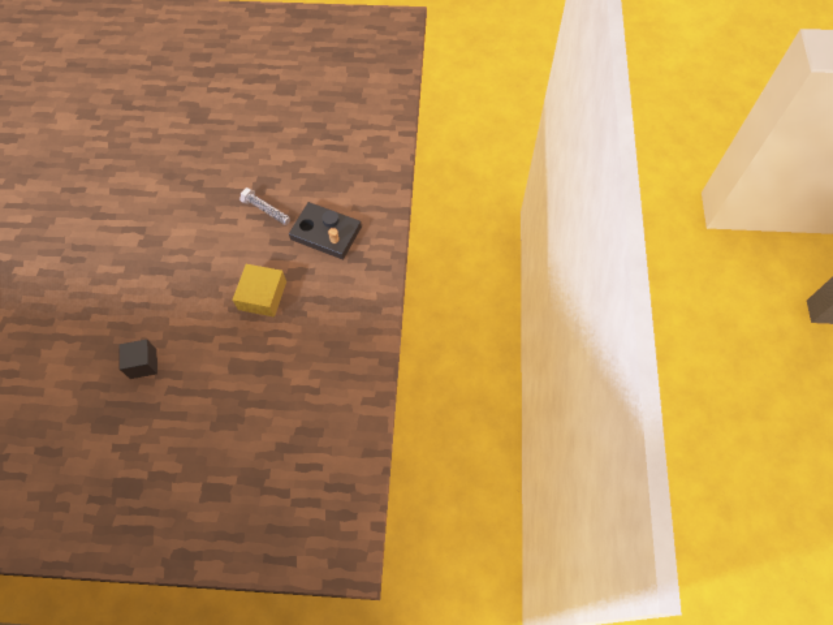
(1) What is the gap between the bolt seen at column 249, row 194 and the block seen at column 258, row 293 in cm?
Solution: 9.8 centimetres
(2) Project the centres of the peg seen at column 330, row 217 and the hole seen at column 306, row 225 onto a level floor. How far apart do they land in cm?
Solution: 4.1 centimetres
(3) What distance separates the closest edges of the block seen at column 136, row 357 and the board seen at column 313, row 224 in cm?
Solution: 27.9 centimetres
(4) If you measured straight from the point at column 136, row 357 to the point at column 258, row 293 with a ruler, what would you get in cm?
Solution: 20.3 centimetres
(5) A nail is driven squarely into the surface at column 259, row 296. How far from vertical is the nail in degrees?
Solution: 0°
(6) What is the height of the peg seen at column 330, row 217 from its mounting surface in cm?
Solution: 1.1 centimetres
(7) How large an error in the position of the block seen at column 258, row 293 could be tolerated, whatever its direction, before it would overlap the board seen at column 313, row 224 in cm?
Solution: 7.3 centimetres
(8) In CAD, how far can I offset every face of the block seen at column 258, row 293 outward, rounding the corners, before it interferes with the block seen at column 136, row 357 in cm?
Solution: 13.8 centimetres
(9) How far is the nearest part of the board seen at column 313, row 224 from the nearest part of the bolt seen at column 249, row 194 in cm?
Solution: 1.5 centimetres
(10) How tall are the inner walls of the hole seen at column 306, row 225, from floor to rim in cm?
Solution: 1.7 centimetres
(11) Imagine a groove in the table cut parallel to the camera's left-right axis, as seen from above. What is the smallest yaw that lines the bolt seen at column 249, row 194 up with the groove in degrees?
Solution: 36°
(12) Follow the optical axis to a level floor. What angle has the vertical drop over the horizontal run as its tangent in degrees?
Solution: 64°
